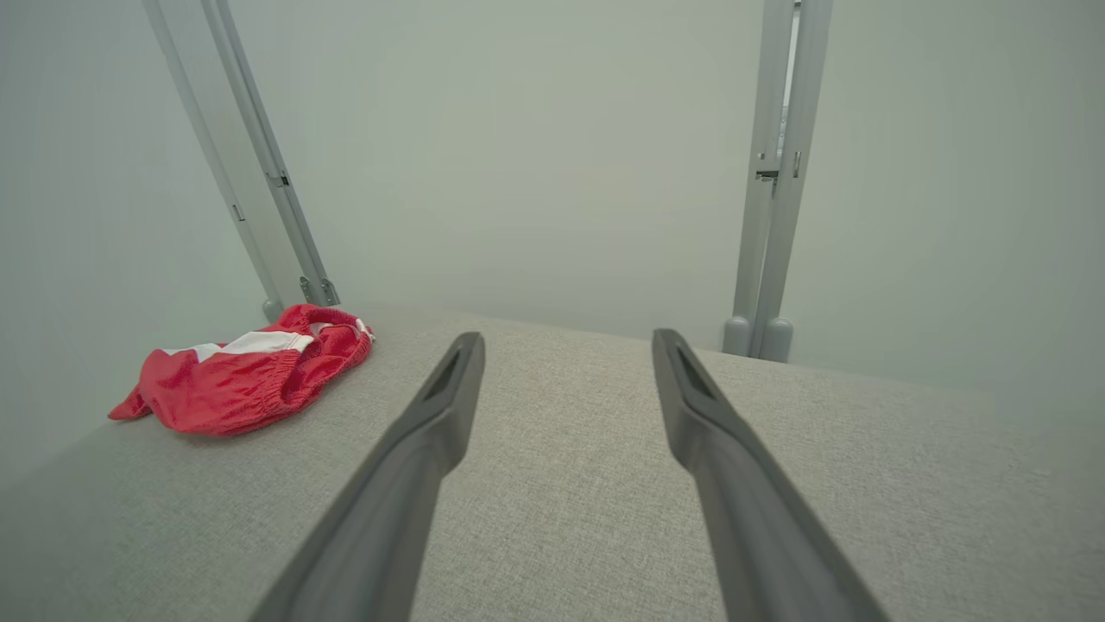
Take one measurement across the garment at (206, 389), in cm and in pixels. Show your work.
Physical size ~ 26.8 cm
Opposite edges: (113, 419), (373, 336)
Size in the image = sqrt((373 - 113)**2 + (419 - 336)**2) = 273 px
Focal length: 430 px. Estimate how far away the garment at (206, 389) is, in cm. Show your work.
Distance = focal length * physical size / size in the image = 430 * 26.8 / 273 = 42.2 cm
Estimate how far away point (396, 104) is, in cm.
72.9
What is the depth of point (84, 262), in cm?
62.5
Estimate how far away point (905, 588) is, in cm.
20.7
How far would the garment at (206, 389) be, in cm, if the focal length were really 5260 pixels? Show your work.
Distance = focal length * physical size / size in the image = 5260 * 26.8 / 273 = 516.4 cm
